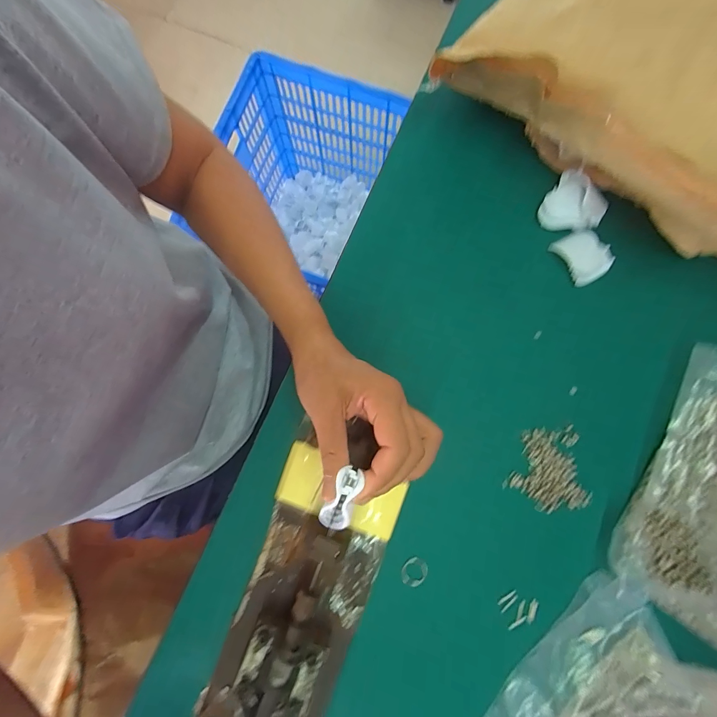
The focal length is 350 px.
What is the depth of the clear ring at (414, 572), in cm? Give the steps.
Endpoints: (414, 556), (414, 588)
Actual size: about 2.8 cm
Size in pixels = 588 - 556 = 32 px
Depth = focal length * actual size / size in pixels = 350 * 2.8 / 32 = 30.6 cm
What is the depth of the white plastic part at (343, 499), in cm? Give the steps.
Endpoints: (352, 466), (327, 528)
Actual size: about 4.5 cm
Size in pixels = sqrt((352 - 327)^2 + (528 - 466)^2) = 67 px
Depth = focal length * actual size / size in pixels = 350 * 4.5 / 67 = 23.5 cm
